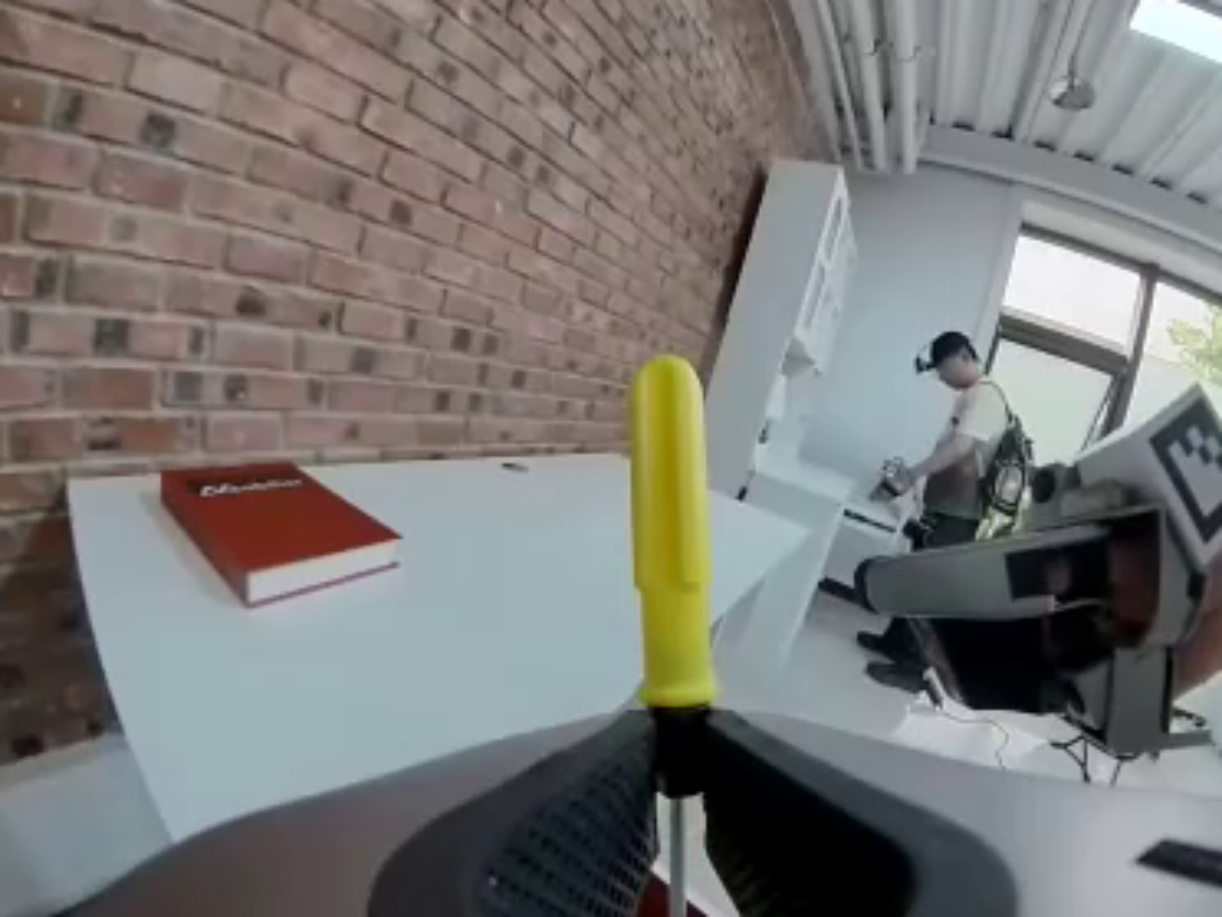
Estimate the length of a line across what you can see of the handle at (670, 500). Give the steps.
Physical size ≈ 8.5 cm
Endpoints: (668, 356), (675, 708)
Apparent size = √((675 − 668)² + (708 − 356)²) = 352 px
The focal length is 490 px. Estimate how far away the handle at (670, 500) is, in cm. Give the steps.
Depth = focal length × physical size / apparent size = 490 × 8.5 / 352 = 11.8 cm
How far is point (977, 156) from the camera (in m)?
2.340
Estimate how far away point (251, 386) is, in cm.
55.6
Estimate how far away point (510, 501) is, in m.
0.808
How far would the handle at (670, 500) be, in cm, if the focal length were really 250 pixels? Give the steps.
Depth = focal length × physical size / apparent size = 250 × 8.5 / 352 = 6.0 cm
